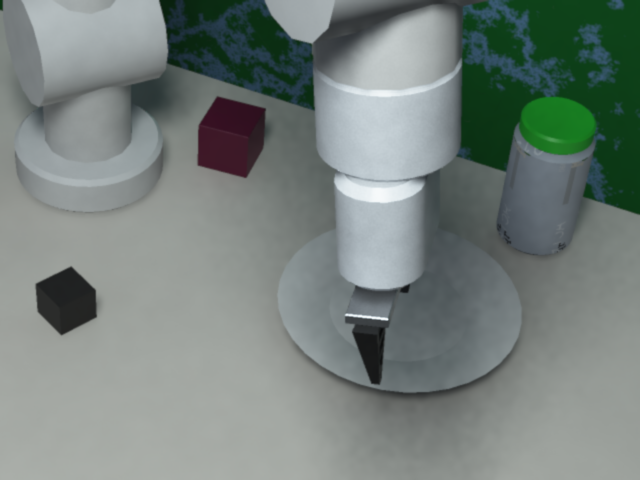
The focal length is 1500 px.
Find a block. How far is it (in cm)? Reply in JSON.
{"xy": [231, 136], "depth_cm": 126.3}
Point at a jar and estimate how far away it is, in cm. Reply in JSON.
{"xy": [546, 175], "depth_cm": 117.8}
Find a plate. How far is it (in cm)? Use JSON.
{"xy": [427, 321], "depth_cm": 116.8}
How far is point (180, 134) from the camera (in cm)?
132.7
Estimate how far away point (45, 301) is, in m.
1.130
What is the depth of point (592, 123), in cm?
117.6
